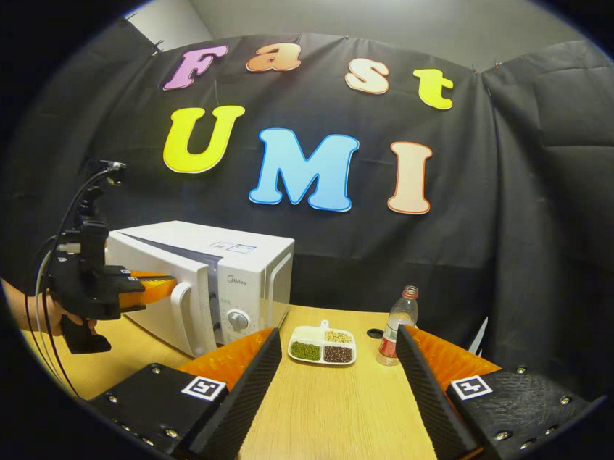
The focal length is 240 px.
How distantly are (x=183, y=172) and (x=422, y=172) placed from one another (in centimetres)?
89.8

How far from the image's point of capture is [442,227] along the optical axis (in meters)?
0.747

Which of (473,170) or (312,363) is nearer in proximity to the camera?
(312,363)

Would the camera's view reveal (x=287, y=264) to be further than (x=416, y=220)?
No

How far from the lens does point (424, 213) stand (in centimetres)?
75.9

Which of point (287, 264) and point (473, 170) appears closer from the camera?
point (287, 264)

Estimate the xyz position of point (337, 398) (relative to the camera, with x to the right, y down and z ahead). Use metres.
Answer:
(0.040, 0.338, 0.306)

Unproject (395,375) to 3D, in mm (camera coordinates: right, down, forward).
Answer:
(174, 350, 370)

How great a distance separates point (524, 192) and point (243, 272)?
910mm

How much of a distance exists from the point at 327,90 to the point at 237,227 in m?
0.681

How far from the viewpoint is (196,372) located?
3.18 inches

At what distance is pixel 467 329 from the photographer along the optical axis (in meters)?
0.732

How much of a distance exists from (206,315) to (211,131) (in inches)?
29.88

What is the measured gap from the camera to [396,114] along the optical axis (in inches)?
29.62

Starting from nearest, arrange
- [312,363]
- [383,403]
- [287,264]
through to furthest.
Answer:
[383,403] → [312,363] → [287,264]

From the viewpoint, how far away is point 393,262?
76.9 centimetres

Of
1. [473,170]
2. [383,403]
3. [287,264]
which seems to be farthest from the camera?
[473,170]

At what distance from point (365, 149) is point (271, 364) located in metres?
0.804

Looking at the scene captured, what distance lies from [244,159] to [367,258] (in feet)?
1.935

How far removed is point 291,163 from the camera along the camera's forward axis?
30.45 inches

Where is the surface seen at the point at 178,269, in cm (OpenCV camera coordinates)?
(-19.7, 6.6, 31.0)

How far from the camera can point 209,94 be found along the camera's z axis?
754mm

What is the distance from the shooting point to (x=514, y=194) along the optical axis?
0.580 metres
